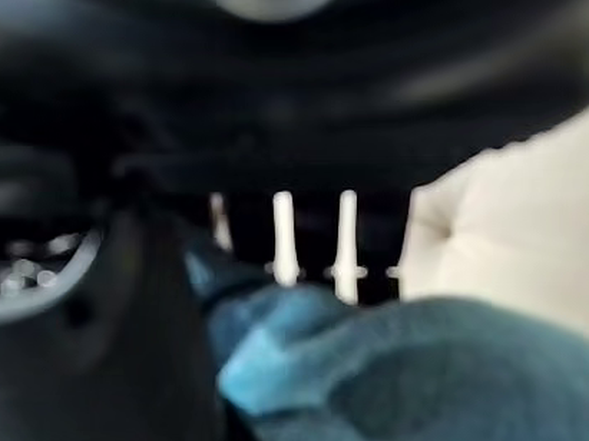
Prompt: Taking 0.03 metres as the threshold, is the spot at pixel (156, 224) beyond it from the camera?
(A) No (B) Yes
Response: B

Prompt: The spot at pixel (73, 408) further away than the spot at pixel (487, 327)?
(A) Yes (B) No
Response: B

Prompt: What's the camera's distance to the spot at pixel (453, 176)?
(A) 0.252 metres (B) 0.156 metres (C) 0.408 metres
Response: C

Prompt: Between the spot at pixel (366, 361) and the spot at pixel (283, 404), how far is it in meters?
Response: 0.020 metres.

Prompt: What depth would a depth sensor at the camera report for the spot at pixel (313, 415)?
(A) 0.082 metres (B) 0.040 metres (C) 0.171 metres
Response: A

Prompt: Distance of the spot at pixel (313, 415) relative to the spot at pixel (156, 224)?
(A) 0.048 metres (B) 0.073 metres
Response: A

